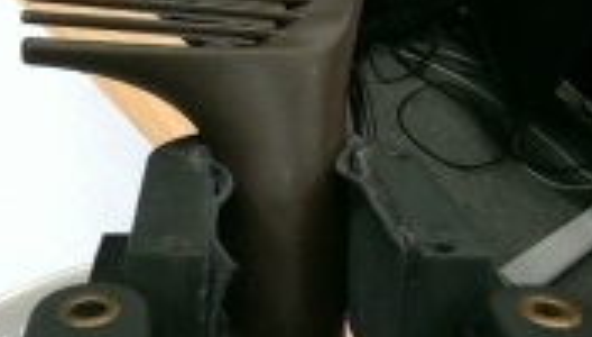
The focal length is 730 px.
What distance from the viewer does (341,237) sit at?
0.307ft

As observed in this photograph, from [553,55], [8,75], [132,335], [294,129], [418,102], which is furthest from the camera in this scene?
[418,102]

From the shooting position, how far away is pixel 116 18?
0.298 feet

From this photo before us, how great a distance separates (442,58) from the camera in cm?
187.1

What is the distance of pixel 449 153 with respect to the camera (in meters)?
1.60

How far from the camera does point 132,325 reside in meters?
0.06

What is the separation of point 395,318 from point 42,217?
9.88 inches

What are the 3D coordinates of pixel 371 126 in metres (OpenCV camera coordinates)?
(0.154, -0.089, 1.562)

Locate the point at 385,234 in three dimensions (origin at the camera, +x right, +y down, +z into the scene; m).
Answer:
(0.009, 0.007, 0.080)

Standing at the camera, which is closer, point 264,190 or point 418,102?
point 264,190

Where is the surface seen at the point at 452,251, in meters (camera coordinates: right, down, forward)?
(0.015, 0.008, 0.074)

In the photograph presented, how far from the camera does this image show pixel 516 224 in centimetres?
149.6

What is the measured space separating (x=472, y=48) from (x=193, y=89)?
189.4cm

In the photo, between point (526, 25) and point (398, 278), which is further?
point (526, 25)

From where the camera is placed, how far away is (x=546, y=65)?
59.89 inches

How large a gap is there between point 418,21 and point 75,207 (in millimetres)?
1649

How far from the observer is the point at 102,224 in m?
0.31

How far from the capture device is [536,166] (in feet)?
5.46

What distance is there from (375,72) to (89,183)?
1.46 metres

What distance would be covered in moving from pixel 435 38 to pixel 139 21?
1894mm

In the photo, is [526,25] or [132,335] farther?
[526,25]

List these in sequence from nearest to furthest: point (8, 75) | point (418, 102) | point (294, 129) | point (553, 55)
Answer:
point (294, 129) → point (8, 75) → point (553, 55) → point (418, 102)

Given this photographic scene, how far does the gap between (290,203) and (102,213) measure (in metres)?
0.24
